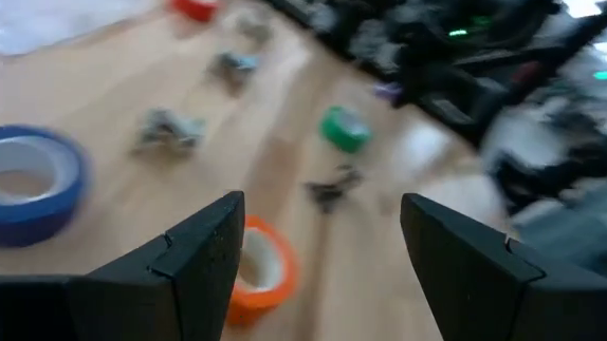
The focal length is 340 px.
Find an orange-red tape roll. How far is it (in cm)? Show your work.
Position in the image: (256, 299)
Endpoints: (258, 318), (275, 231)
Size in pixels = √((275 − 258)² + (318 − 231)²) = 89 px
True size ≈ 5.6 cm
Depth = focal length × true size / size in pixels = 340 × 5.6 / 89 = 21.4 cm
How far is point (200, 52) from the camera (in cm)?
41.1
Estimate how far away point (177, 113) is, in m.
0.310
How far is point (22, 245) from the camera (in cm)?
17.1
